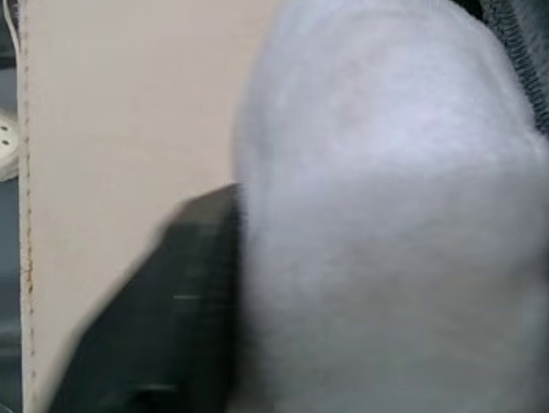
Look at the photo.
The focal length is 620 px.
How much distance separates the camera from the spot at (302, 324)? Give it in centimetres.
7.1 centimetres
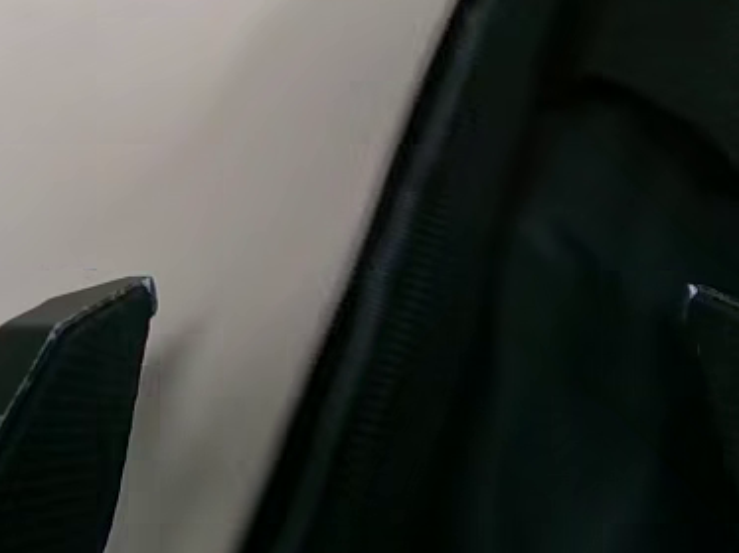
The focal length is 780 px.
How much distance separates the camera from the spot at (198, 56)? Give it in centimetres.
14.4 centimetres
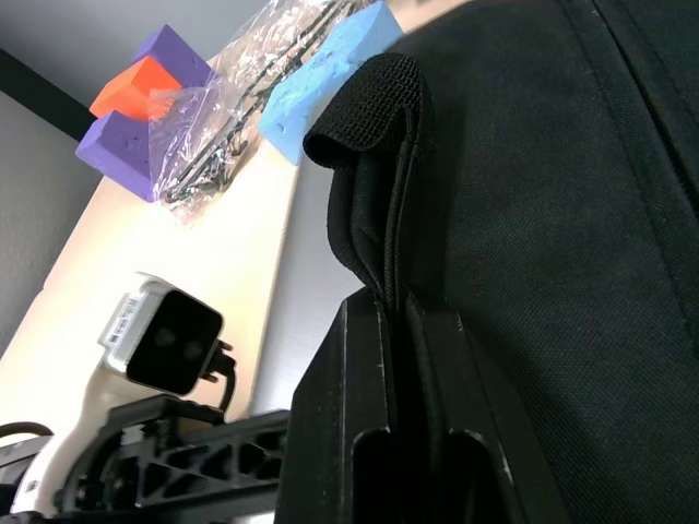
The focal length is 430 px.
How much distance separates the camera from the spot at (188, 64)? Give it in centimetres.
49.3 centimetres
